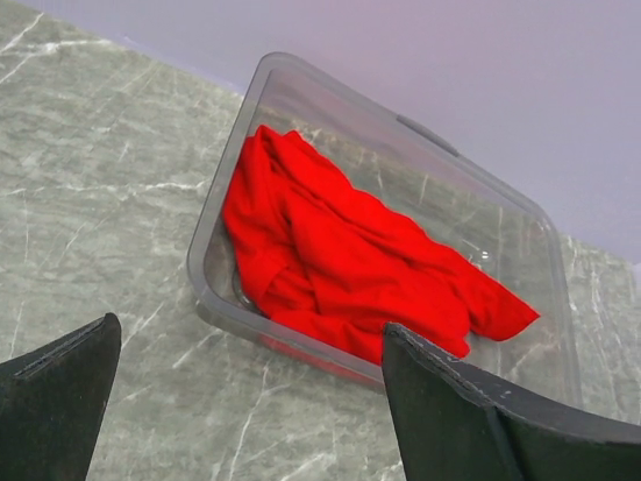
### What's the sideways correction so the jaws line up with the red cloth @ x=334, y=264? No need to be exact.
7 centimeters right

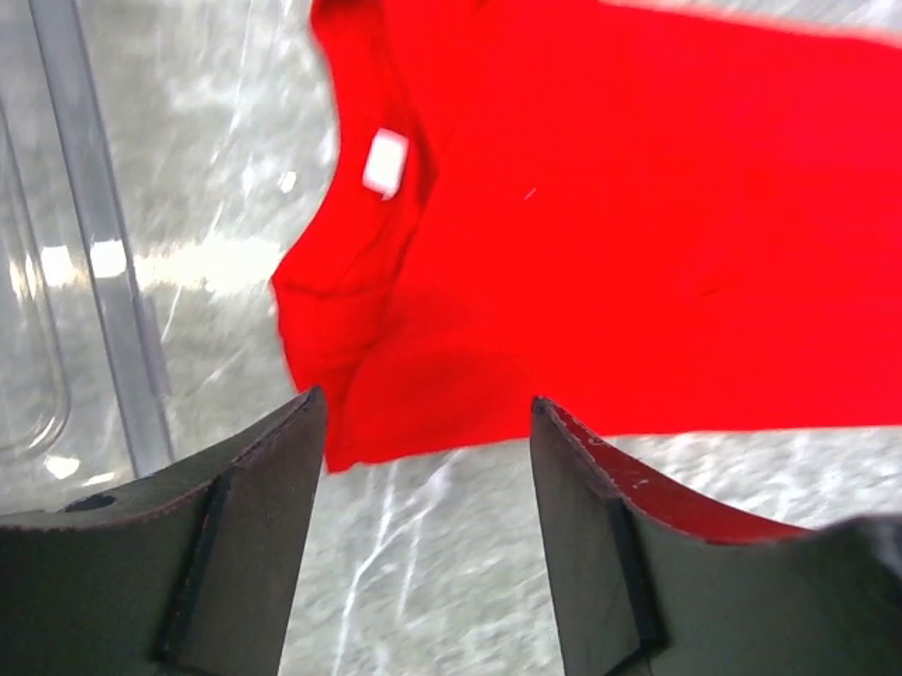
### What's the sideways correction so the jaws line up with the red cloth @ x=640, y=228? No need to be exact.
12 centimeters right

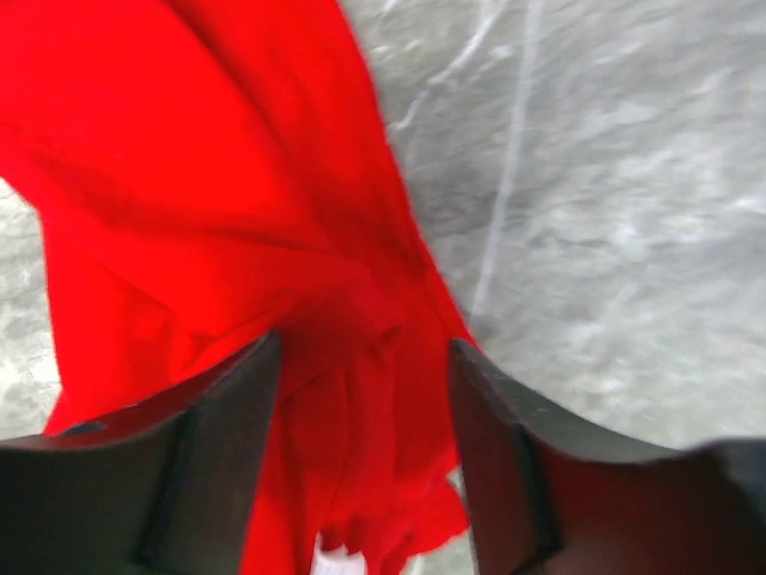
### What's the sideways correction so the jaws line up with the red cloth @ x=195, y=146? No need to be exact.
5 centimeters left

